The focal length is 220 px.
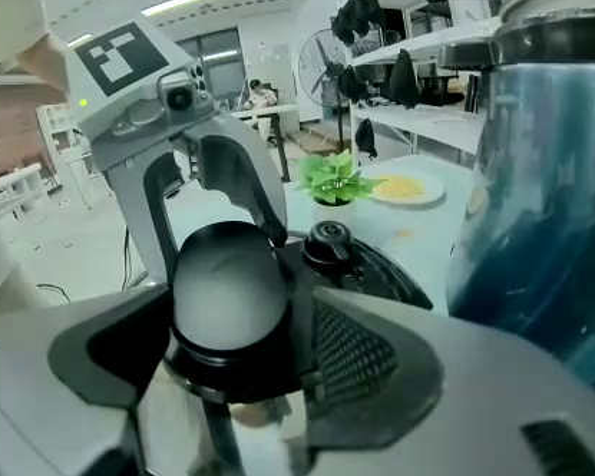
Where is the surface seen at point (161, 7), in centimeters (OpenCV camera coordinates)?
(-169.5, -312.7, 150.5)

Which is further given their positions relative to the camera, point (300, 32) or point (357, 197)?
point (300, 32)

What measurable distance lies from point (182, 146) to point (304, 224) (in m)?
0.21

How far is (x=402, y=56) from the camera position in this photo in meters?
0.77

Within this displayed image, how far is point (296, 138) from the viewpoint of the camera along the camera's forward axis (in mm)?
3437

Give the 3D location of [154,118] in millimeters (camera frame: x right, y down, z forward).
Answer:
(-93, -78, 108)

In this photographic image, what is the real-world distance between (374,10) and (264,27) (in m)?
3.72

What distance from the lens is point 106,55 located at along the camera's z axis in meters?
0.07

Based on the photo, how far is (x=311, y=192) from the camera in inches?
9.30

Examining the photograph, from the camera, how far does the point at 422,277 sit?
22.6cm

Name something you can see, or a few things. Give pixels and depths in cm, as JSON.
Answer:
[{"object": "handle", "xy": [228, 288], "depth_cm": 9.5}]

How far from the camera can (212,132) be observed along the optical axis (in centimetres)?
13.7

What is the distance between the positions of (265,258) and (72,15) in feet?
14.07

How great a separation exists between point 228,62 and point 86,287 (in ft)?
14.78

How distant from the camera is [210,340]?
0.08 m

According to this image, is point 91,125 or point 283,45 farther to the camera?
point 283,45

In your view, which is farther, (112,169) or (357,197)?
(357,197)

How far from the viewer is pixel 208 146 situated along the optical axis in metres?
0.14
